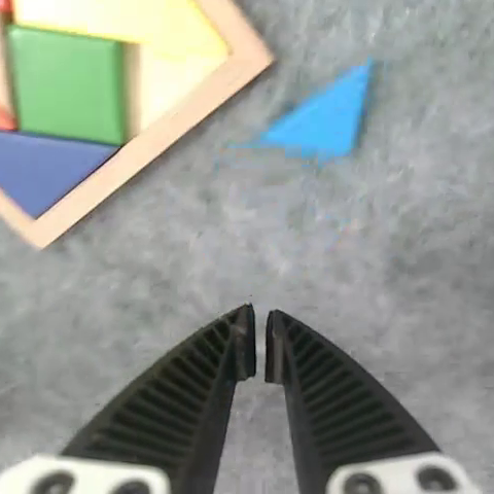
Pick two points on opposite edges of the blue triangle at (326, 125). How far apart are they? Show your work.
Real size ≈ 2.6 cm
Edge pixels: (308, 98), (345, 155)
Apparent size = sqrt((345 - 308)^2 + (155 - 98)^2) = 68 px
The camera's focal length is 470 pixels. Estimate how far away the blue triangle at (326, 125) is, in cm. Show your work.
Distance = focal length * real size / apparent size = 470 * 2.6 / 68 = 18.0 cm
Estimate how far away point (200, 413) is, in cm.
8.8
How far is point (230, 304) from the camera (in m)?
0.209
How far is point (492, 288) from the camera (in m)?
0.206
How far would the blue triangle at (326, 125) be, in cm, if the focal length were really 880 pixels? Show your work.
Distance = focal length * real size / apparent size = 880 * 2.6 / 68 = 33.6 cm
